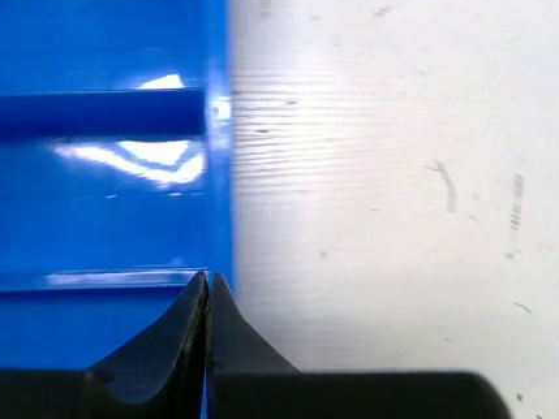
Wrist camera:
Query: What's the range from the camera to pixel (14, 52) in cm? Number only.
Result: 26.4
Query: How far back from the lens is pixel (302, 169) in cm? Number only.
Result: 27.8
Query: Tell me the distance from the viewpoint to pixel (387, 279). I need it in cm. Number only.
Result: 27.9
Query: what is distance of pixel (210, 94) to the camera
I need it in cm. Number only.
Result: 19.2
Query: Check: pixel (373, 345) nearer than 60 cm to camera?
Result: yes
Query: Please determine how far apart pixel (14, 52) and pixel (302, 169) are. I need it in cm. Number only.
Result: 16.8
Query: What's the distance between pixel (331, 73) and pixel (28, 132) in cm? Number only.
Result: 16.5
